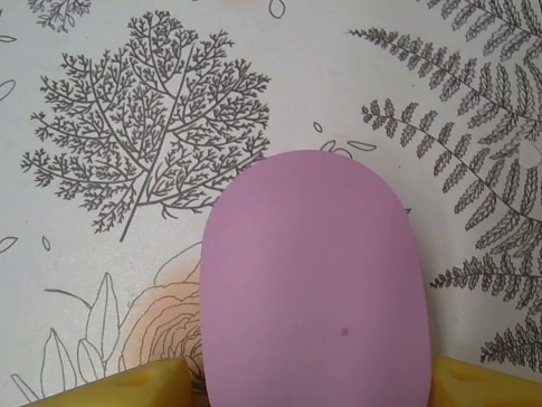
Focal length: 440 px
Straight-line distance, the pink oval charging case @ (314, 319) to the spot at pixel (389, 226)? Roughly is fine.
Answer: approximately 2 cm
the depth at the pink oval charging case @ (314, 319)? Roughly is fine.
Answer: approximately 7 cm
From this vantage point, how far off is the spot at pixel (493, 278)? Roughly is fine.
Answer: approximately 10 cm
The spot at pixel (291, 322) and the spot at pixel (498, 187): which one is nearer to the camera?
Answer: the spot at pixel (291, 322)
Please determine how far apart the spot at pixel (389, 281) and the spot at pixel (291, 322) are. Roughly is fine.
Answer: approximately 2 cm
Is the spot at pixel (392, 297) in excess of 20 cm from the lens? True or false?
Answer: false
